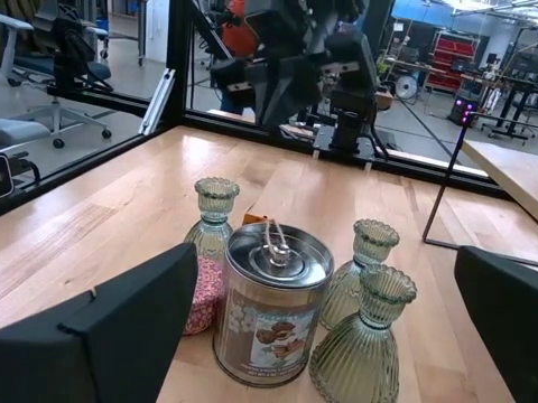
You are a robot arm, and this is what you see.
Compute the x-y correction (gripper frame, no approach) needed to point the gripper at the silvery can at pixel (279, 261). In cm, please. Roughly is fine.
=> left: 2 / down: 6
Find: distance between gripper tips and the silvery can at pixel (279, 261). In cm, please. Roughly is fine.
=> 12
